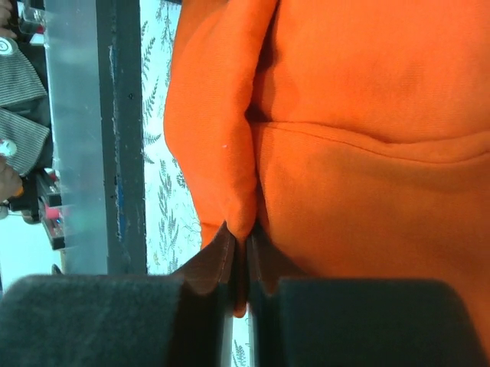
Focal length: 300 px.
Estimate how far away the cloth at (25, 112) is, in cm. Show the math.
Actual span ≈ 32.4 cm
Endpoints: (25, 56), (25, 174)
Span in pixels = 174 - 56 = 118 px
Depth = focal length * actual span / span in pixels = 300 * 32.4 / 118 = 82.4 cm
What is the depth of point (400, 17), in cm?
8.6
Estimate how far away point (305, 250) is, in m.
0.109
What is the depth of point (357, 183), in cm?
9.5
